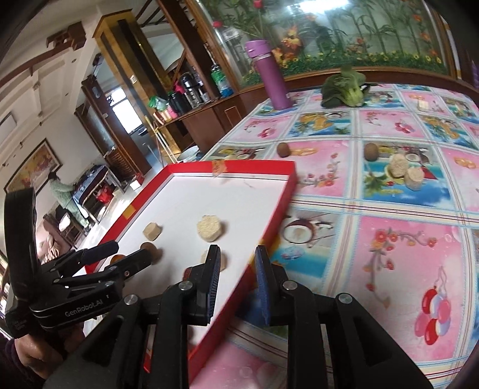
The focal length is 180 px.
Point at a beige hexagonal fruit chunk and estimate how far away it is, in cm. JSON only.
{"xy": [208, 227], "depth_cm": 19.5}
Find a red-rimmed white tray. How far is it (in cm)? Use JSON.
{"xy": [250, 196], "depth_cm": 23.4}
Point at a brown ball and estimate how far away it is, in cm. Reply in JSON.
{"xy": [371, 150], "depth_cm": 18.1}
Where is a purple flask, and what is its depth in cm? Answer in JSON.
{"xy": [258, 50], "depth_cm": 35.9}
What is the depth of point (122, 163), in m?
3.341
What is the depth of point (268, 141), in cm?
34.5
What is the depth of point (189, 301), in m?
0.070
